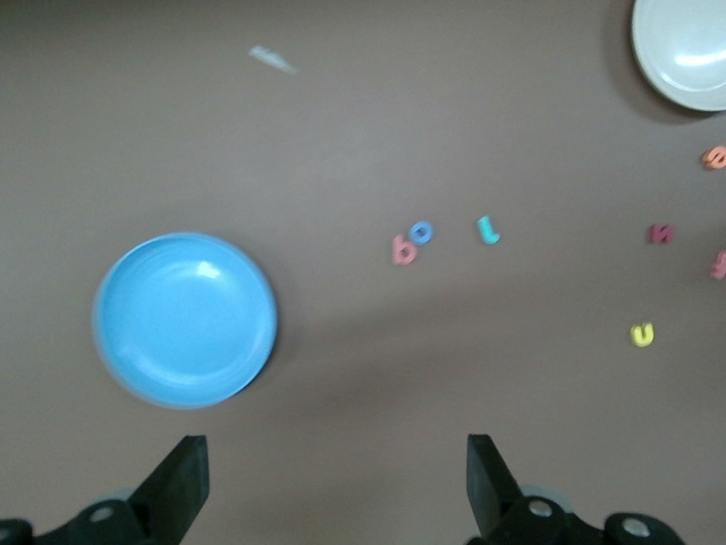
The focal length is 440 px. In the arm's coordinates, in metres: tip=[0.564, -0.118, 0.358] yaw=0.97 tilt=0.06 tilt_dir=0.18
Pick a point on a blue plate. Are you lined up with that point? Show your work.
Blue plate: pixel (185, 312)
Spot straight below the gripper: (345, 290)
Offset right in the image ≈ -0.187 m
Offset up in the image ≈ -0.020 m
Image right, in the arm's axes = (cos(yaw), sin(yaw)) = (cos(0.97), sin(0.97)) = (0.565, 0.825)
Image up, in the arm's axes = (-sin(yaw), cos(yaw)) = (-0.825, 0.565)
Move = offset right × image right + offset up × image up = -0.187 × (0.565, 0.825) + (-0.020) × (-0.825, 0.565) = (-0.089, -0.166) m
Target = tip + move = (0.564, -0.118) + (-0.089, -0.166) = (0.475, -0.284) m
Length of the move = √((-0.089)² + (-0.166)²) = 0.188 m
Lined up (within 0.02 m)? 0.188 ≥ 0.02, so no
